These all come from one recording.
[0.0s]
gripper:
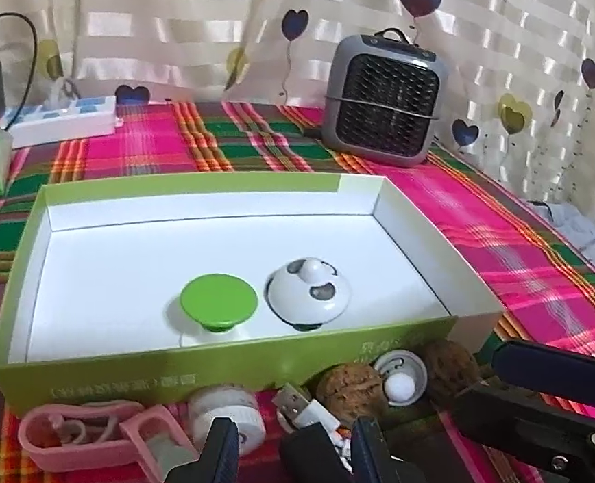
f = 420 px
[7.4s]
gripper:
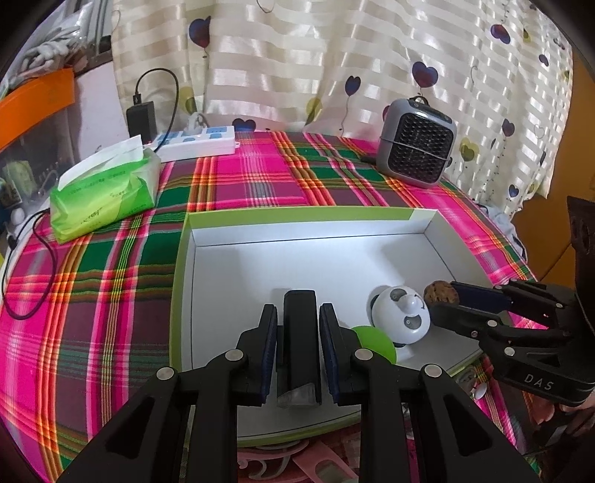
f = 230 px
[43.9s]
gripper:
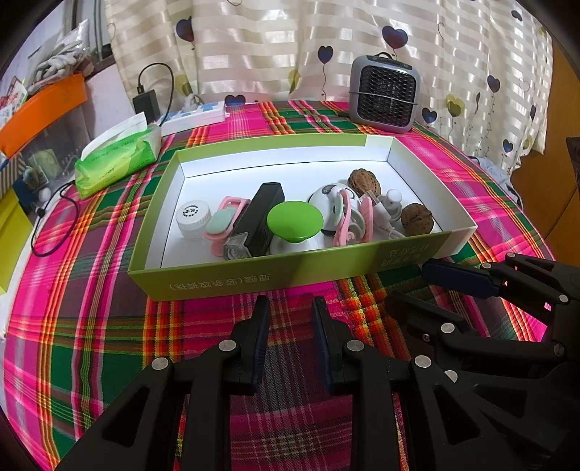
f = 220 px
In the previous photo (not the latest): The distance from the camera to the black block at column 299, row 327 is 11.5 centimetres.
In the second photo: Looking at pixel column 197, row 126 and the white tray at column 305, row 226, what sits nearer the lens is the white tray at column 305, row 226.
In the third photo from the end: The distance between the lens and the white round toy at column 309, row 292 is 21.1 centimetres.
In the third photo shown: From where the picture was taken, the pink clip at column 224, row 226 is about 13.9 centimetres away.
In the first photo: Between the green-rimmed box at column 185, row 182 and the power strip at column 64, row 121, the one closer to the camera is the green-rimmed box.
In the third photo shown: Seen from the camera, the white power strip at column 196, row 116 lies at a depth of 32.1 centimetres.
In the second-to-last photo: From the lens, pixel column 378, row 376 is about 6.6 centimetres away.
